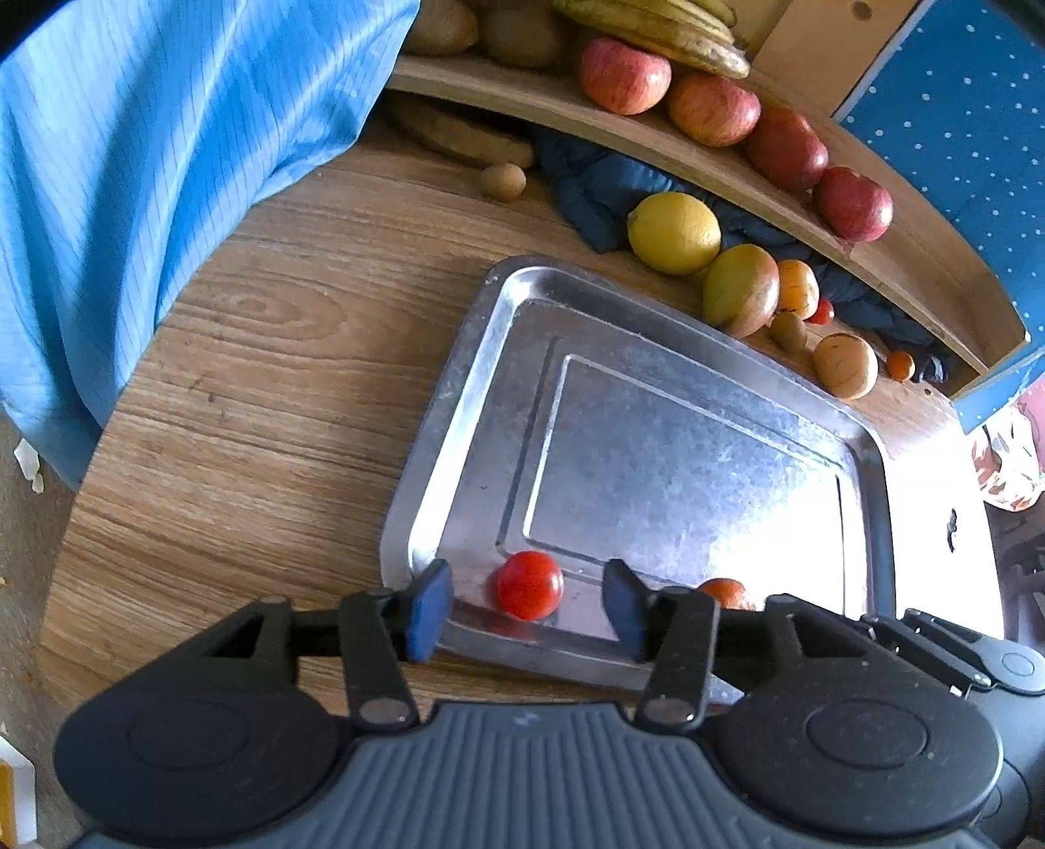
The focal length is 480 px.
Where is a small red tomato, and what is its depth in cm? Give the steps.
Position in the image: (528, 584)
Endpoints: (496, 583), (562, 588)
Size in pixels = sqrt((562 - 496)**2 + (588 - 583)**2) = 66 px
Actual size ~ 2.4 cm
Depth = focal length * actual size / size in pixels = 480 * 2.4 / 66 = 17.5 cm
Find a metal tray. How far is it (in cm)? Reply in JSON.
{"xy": [456, 405], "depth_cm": 19.4}
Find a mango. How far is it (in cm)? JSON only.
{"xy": [741, 288], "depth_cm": 26.0}
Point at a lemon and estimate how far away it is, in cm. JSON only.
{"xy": [674, 232], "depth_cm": 26.5}
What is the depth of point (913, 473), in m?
0.308
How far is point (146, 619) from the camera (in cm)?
13.2
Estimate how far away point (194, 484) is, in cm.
16.0
